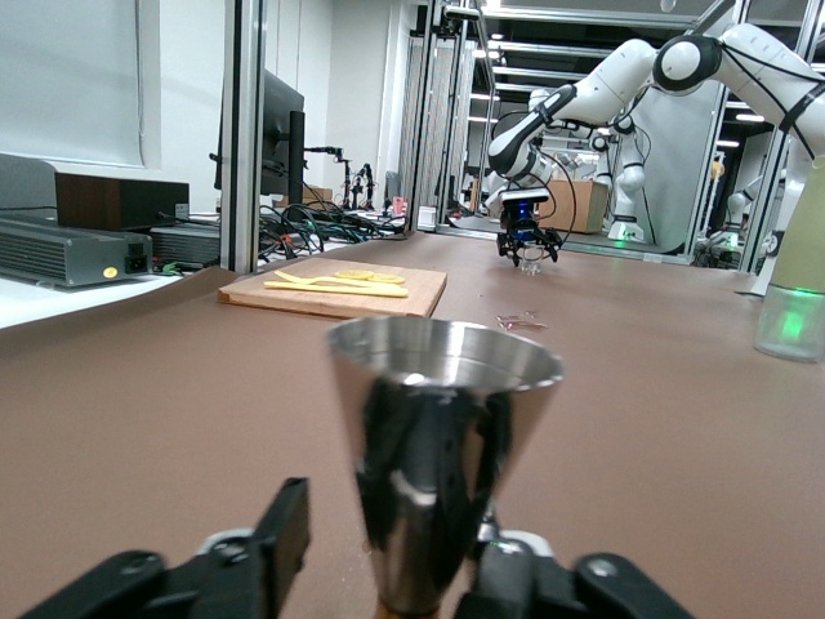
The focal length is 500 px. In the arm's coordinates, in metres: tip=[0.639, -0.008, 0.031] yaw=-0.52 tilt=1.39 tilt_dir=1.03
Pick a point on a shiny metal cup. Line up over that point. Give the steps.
Shiny metal cup: pixel (433, 459)
Where the gripper would land: (385, 504)
Gap right in the image: about 0.009 m
Gap up in the image: about -0.058 m (as if seen from straight overhead; perspective puts the point's pixel above the landing spot)
Image right, in the arm's axes = (cos(yaw), sin(yaw)) = (cos(-0.52), sin(-0.52)) = (0.868, -0.497)
Image up, in the arm's axes = (-sin(yaw), cos(yaw)) = (0.497, 0.868)
Move = gap right * image right + gap up * image up = 0.009 * (0.868, -0.497) + (-0.058) * (0.497, 0.868) = (-0.021, -0.055) m
Goal = tip + move = (0.639, -0.008) + (-0.021, -0.055) = (0.618, -0.063) m
Distance to move = sqrt((-0.021)^2 + (-0.055)^2) = 0.059 m
Lined up to begin with (within 0.02 m)? 0.059 >= 0.02, so no
